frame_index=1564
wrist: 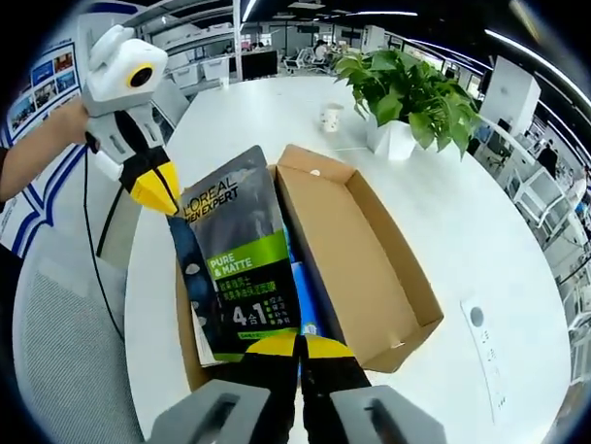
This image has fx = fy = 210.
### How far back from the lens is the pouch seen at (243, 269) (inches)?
5.6 inches.

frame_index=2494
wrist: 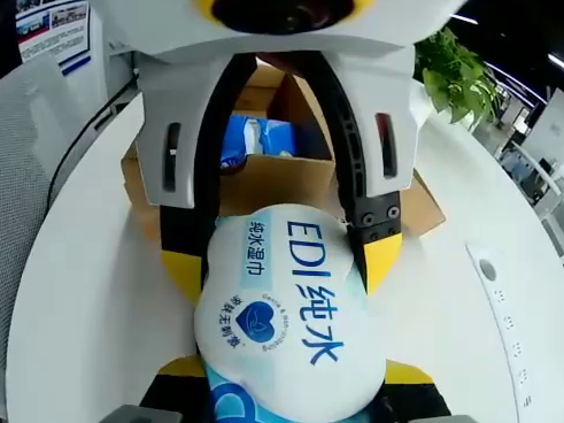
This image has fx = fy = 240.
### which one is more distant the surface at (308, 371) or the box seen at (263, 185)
The box seen at (263, 185).

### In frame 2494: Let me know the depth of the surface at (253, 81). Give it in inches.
14.5 inches.

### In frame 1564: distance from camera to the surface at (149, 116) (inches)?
6.2 inches.

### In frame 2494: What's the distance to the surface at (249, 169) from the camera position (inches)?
6.4 inches.

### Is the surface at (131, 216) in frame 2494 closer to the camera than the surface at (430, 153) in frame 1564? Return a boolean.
True

